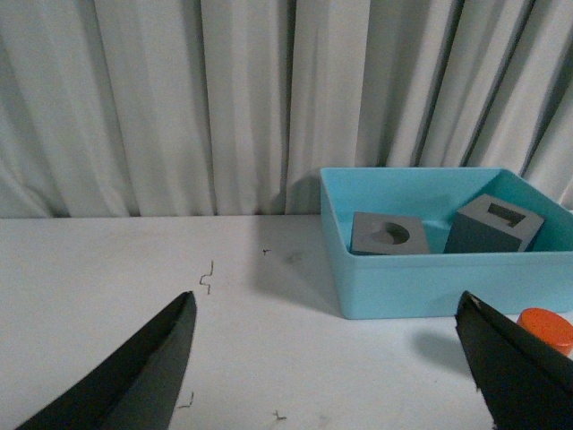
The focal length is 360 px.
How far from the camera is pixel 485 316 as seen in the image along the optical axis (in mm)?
87

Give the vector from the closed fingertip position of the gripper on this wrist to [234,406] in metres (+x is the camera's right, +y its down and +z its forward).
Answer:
(-0.059, 0.156, 0.238)

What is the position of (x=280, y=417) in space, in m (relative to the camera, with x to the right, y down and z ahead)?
(-0.006, 0.183, 0.331)

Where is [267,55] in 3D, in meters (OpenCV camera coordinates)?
(-0.026, -0.225, 0.485)

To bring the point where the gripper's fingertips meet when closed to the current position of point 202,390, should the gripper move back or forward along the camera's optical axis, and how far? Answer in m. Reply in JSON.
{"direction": "forward", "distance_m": 0.252}

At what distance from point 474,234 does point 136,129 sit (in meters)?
0.501

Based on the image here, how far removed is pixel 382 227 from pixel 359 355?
16.6 centimetres

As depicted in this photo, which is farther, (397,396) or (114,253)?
(114,253)

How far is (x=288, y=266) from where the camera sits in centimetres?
51.8

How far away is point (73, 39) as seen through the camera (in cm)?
45.3

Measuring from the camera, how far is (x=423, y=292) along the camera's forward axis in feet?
1.328

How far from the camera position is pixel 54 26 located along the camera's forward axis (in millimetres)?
438

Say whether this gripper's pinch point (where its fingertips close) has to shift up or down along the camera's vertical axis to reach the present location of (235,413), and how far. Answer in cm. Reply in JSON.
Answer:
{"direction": "down", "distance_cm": 16.0}

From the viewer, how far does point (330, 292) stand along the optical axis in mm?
475

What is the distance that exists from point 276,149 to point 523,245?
369 mm

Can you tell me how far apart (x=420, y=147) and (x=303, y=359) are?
406 millimetres

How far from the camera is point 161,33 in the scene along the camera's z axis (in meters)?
0.452

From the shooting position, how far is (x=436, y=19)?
0.475 m

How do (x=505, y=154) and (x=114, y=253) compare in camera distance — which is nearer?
(x=114, y=253)

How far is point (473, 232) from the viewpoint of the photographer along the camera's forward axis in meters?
0.483

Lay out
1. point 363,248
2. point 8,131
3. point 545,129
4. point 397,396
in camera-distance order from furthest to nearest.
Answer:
point 545,129, point 8,131, point 363,248, point 397,396

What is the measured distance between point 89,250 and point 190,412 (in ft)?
1.070

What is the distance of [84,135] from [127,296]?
246 millimetres

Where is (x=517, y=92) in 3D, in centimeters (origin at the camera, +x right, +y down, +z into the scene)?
(34.8, -19.2, 53.3)

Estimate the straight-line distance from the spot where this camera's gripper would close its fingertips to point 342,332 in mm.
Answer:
339

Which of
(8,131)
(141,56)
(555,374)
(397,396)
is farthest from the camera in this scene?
(8,131)
